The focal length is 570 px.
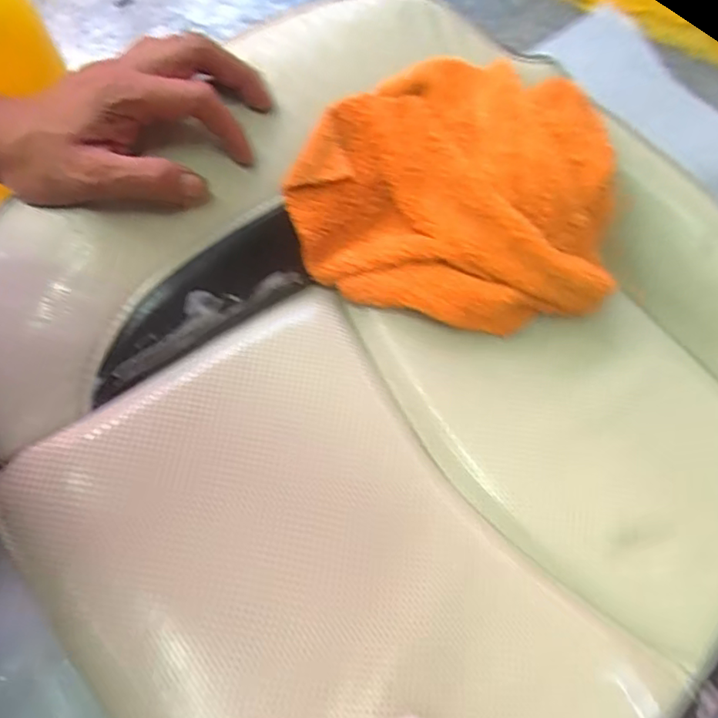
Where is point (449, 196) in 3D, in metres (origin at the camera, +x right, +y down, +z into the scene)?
(0.057, -0.102, 0.355)

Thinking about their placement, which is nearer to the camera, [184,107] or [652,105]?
[184,107]

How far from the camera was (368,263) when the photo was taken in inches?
14.35

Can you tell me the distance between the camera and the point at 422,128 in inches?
14.08

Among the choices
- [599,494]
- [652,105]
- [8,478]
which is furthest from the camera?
[652,105]

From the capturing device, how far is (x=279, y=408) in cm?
36.5

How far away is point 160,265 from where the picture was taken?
1.084 feet

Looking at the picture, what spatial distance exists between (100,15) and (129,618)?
56.9cm

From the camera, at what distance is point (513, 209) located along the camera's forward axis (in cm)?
34.3

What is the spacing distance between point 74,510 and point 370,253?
0.762ft

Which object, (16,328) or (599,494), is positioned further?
(599,494)

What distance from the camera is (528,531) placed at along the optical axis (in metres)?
0.340

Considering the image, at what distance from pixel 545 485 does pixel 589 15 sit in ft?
1.573

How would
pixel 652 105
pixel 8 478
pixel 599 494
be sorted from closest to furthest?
pixel 8 478 < pixel 599 494 < pixel 652 105

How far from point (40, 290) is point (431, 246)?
23.0 centimetres

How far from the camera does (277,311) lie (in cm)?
37.1

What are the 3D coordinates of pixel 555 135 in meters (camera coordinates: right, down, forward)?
(0.120, -0.136, 0.347)

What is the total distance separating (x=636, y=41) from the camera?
56.1 centimetres

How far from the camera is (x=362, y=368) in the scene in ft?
1.228

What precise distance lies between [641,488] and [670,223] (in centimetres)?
18.2

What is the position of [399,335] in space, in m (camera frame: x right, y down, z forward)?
(0.027, -0.015, 0.374)

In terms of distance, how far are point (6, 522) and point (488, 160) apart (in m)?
0.343

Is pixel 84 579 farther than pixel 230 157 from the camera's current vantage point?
No
